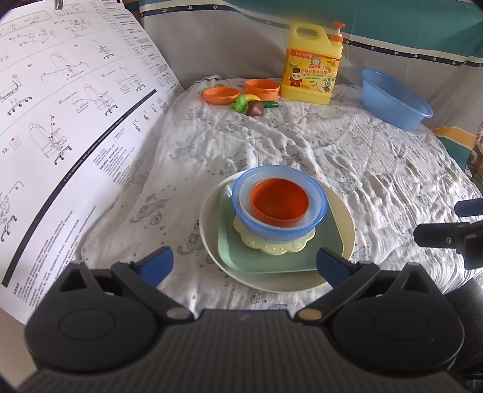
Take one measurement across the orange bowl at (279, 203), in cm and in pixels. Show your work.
Physical span ~ 6.6 cm
Edge pixels: (249, 197), (308, 207)
Apparent span = sqrt((308 - 249)**2 + (207 - 197)**2) = 60 px
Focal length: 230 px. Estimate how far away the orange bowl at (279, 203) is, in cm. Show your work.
Distance from the camera = focal length * physical span / apparent span = 230 * 6.6 / 60 = 25.3 cm
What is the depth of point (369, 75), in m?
0.604
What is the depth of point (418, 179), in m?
0.374
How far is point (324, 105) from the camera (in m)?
0.580
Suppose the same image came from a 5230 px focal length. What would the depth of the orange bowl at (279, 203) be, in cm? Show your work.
Distance from the camera = focal length * physical span / apparent span = 5230 * 6.6 / 60 = 575.3 cm
